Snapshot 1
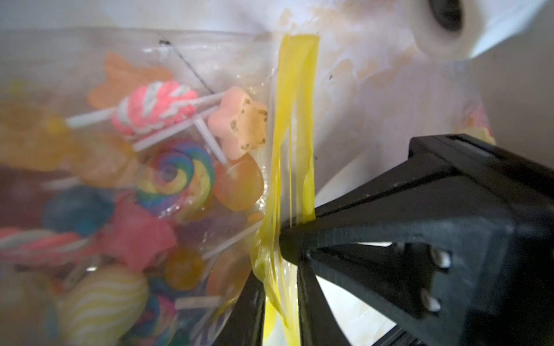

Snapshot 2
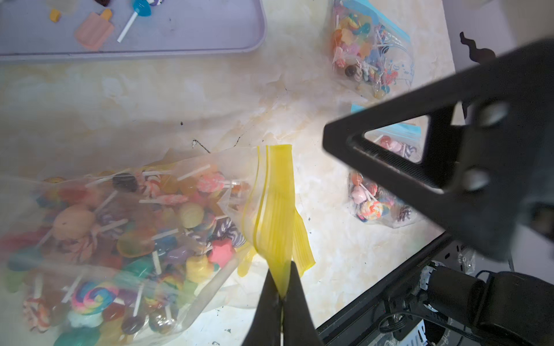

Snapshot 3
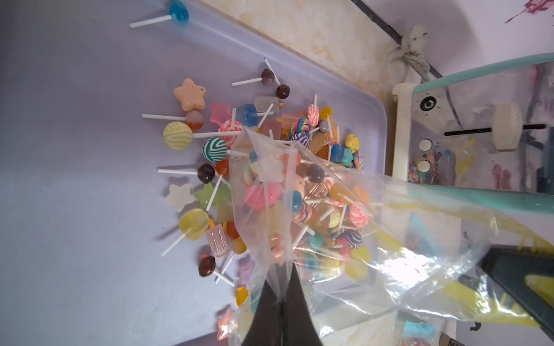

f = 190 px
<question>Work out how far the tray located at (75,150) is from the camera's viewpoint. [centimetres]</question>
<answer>12</answer>
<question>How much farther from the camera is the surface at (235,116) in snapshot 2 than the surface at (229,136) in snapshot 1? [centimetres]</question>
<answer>13</answer>
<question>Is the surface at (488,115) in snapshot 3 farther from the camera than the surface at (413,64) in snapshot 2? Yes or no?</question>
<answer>No.</answer>
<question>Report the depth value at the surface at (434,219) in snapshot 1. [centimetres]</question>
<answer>6</answer>
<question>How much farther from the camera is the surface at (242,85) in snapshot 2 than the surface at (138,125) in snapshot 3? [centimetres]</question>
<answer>7</answer>
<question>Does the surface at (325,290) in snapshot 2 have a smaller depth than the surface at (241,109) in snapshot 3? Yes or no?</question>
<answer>No.</answer>
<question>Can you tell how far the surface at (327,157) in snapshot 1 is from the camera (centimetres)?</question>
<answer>11</answer>
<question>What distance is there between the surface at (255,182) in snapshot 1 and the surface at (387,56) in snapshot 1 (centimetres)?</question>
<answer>10</answer>
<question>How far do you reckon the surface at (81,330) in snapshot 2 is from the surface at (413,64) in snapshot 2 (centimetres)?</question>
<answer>51</answer>
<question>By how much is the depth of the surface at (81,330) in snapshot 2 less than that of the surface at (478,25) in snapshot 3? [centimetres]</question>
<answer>23</answer>
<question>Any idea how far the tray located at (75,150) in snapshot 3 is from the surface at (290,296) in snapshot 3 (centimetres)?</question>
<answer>15</answer>
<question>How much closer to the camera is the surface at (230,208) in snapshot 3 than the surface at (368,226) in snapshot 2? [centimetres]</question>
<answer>11</answer>
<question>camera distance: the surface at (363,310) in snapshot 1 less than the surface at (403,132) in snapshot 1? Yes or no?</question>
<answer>No.</answer>
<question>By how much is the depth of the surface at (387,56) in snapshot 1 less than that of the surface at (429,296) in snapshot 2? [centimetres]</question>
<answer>19</answer>
